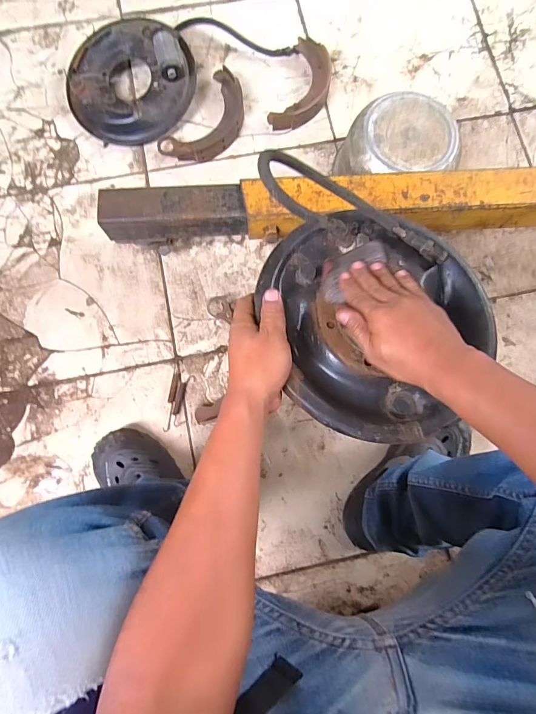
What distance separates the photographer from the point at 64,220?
771 millimetres

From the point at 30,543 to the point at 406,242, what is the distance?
0.462 meters

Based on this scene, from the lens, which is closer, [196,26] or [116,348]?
[116,348]

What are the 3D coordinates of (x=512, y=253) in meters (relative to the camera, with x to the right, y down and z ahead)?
(0.494, -0.209, 0.779)

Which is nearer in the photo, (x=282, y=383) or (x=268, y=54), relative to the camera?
(x=282, y=383)

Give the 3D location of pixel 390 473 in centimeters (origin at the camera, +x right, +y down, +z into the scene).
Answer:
(18.3, 17.5, 57.7)

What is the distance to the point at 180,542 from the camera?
10.68 inches

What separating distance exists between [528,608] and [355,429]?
0.192 meters

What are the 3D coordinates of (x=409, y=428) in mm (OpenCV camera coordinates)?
(141, 71, 384)

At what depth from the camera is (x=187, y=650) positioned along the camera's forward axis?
0.766ft

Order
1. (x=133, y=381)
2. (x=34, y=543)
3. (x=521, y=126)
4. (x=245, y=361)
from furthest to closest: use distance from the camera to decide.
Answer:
1. (x=521, y=126)
2. (x=133, y=381)
3. (x=245, y=361)
4. (x=34, y=543)

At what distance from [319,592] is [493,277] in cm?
67.7

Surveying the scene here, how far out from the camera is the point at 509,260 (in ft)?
2.548

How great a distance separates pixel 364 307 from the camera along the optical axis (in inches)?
15.47

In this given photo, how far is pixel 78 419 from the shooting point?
70.5 centimetres

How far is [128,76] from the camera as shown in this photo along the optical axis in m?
0.822

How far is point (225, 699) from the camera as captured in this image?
0.236m

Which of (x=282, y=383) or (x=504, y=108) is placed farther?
(x=504, y=108)

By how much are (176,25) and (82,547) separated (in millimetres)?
1040

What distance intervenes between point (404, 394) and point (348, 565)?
0.397m

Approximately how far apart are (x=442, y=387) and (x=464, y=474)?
21.2 centimetres

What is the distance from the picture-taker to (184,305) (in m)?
0.746

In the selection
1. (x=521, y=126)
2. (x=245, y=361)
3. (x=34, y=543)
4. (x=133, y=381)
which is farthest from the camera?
(x=521, y=126)
